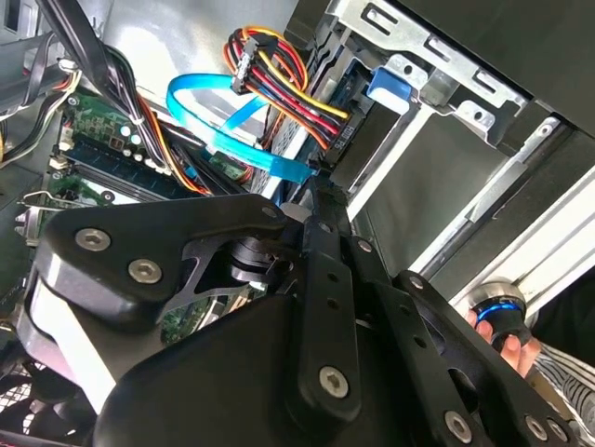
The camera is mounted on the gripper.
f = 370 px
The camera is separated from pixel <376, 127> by 6.2in.
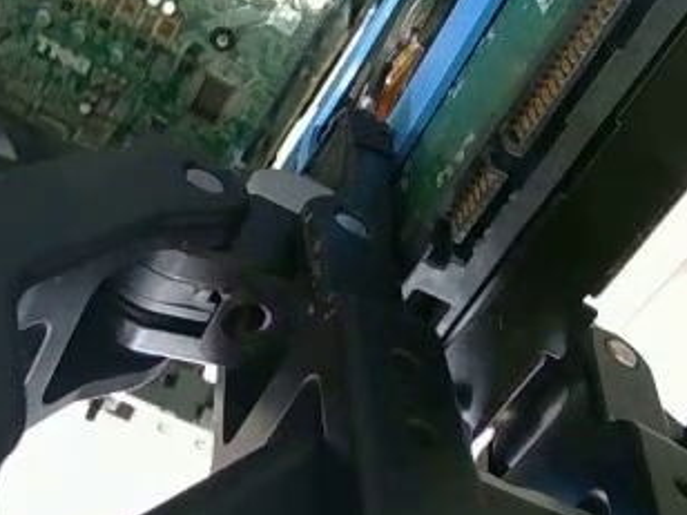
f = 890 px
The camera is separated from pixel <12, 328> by 3.1in.
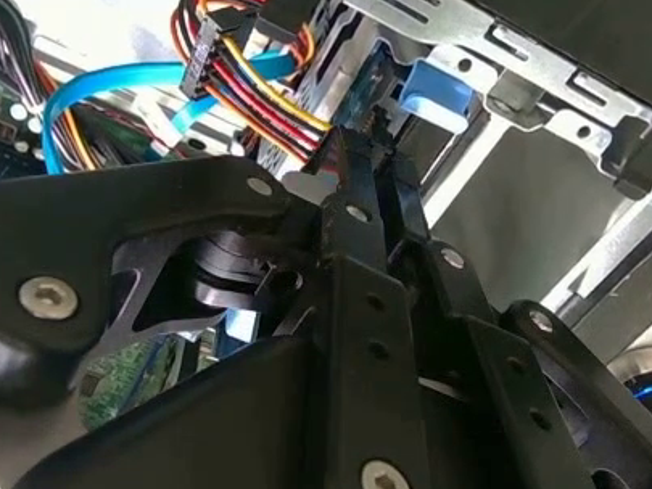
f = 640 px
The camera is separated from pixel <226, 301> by 4.3in.
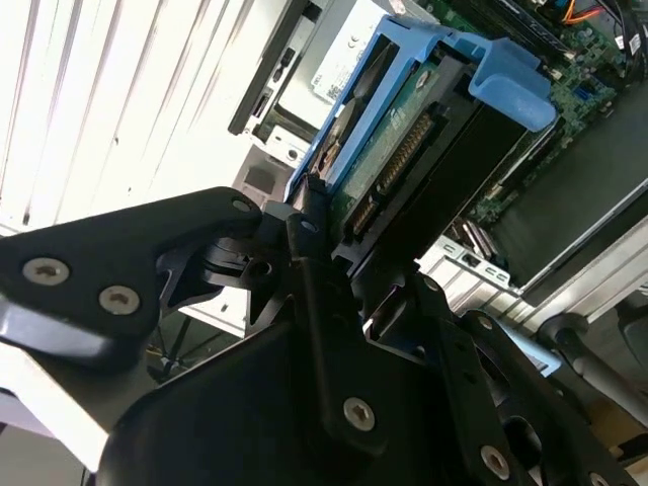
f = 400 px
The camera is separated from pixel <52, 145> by 20.6in.
